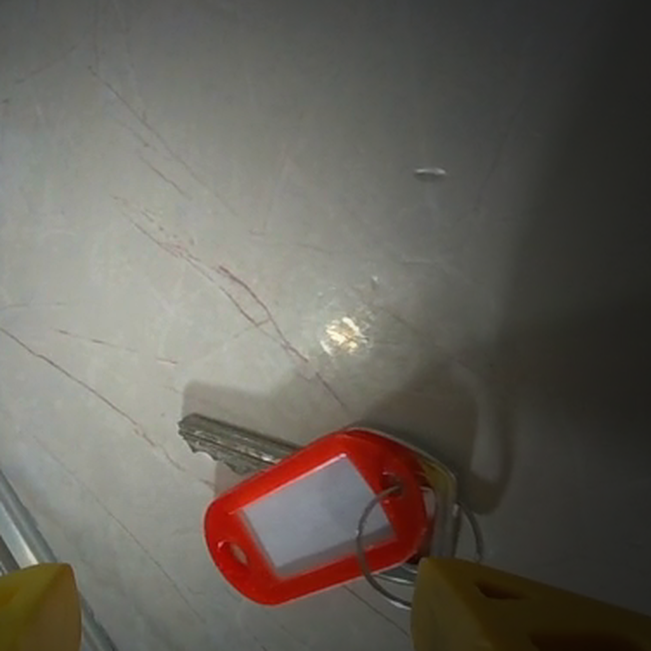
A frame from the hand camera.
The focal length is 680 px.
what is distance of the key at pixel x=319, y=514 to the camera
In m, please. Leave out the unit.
0.114
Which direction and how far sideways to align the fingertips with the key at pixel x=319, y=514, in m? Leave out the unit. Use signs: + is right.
0.013
